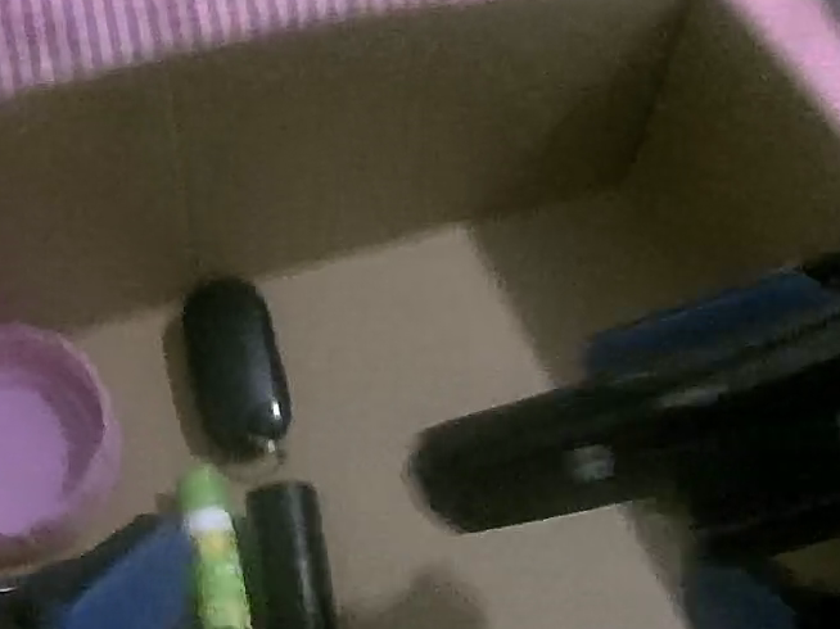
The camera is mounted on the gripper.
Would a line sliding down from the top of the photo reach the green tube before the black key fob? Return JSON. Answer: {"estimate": "no"}
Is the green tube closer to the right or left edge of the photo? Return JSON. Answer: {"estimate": "left"}
